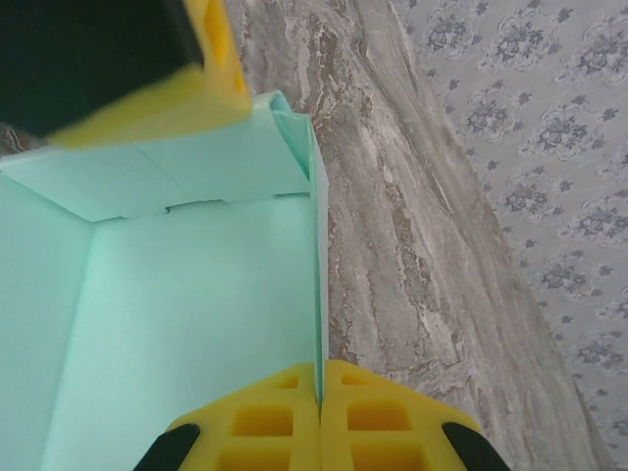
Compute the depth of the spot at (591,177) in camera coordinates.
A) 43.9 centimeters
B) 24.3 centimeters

A) 43.9 centimeters

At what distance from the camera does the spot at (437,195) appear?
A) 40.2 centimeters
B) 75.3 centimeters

A) 40.2 centimeters

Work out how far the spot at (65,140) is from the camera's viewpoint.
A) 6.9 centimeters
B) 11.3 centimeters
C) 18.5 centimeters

A) 6.9 centimeters

